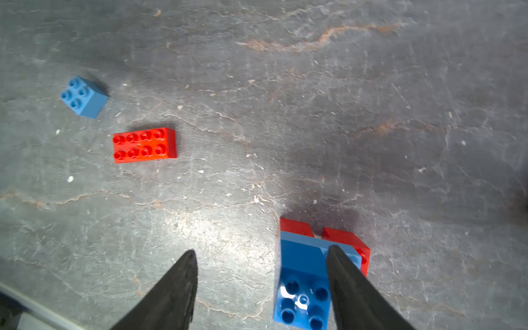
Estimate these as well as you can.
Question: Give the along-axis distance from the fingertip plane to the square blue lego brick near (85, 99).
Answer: 6.2 in

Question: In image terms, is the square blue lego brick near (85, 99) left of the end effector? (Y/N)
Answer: Y

